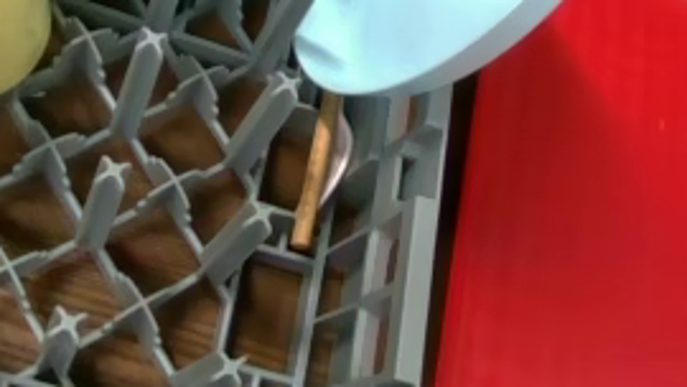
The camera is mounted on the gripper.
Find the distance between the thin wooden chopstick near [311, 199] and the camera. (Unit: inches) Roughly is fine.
14in.
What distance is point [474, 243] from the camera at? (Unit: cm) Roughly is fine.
42cm.
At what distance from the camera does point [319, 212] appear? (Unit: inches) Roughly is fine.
15in.
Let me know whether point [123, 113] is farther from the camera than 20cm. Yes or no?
Yes.
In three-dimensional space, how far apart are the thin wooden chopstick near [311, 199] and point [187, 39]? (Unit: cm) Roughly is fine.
10cm.
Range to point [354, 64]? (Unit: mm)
354mm.
